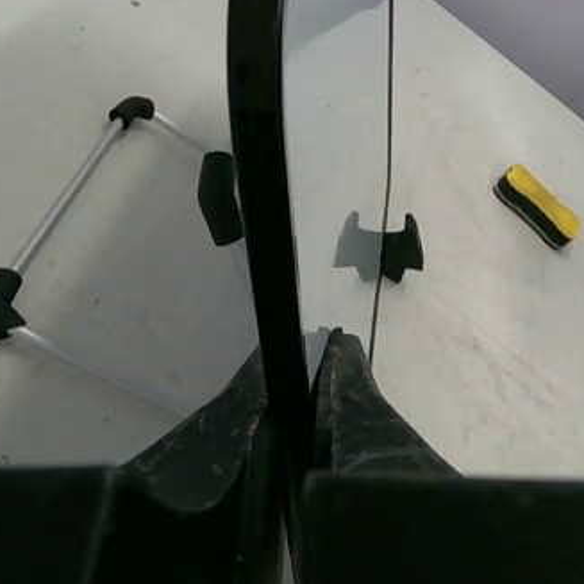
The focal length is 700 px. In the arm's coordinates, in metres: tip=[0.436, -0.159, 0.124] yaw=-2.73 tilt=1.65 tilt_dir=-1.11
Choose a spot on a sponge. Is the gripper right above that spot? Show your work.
Sponge: at (517, 188)
Going straight down, the gripper lands at: (115, 547)
Gap right in the image ≈ 0.235 m
Gap up in the image ≈ 0.326 m
Image right, in the arm's axes = (cos(yaw), sin(yaw)) = (cos(-2.73), sin(-2.73)) = (-0.916, -0.400)
Image up, in the arm's axes = (-sin(yaw), cos(yaw)) = (0.400, -0.916)
Move = gap right × image right + gap up × image up = 0.235 × (-0.916, -0.400) + 0.326 × (0.400, -0.916) = (-0.085, -0.393) m
Target = tip + move = (0.436, -0.159) + (-0.085, -0.393) = (0.351, -0.552) m
Distance to move = √((-0.085)² + (-0.393)²) = 0.402 m
Lined up (within 0.02 m)? 0.402 ≥ 0.02, so no
